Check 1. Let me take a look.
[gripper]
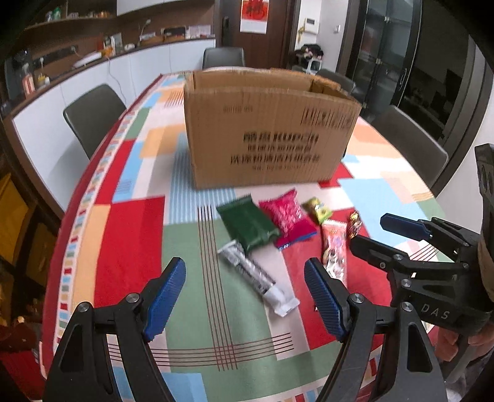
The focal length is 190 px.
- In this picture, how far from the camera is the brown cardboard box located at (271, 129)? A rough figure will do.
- 217 millimeters
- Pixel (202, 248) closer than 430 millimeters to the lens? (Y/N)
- Y
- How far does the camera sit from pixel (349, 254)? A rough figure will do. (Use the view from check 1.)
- 232 millimeters
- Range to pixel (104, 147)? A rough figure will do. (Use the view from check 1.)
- 358 millimeters
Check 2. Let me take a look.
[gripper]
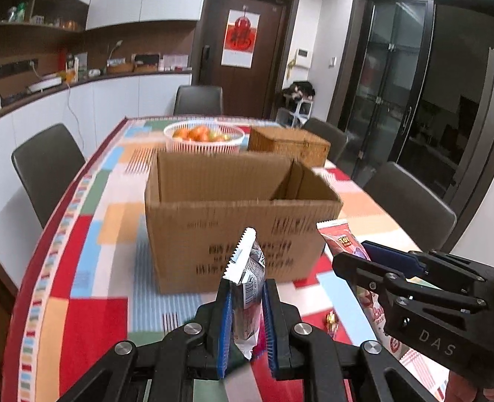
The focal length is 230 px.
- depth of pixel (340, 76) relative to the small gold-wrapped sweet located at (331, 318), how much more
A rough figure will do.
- 1469 millimeters
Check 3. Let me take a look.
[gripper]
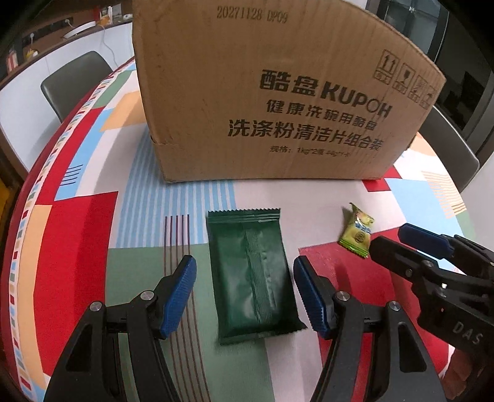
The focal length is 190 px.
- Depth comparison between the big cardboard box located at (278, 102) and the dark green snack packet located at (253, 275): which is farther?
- the dark green snack packet
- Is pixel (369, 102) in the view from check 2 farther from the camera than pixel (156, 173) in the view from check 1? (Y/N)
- Y
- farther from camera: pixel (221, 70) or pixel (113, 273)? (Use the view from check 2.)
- pixel (221, 70)
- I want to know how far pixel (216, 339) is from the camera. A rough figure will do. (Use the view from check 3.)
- 99 millimeters
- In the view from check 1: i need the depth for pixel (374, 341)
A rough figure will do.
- 152 millimeters
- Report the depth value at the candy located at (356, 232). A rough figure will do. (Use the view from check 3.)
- 137 millimeters
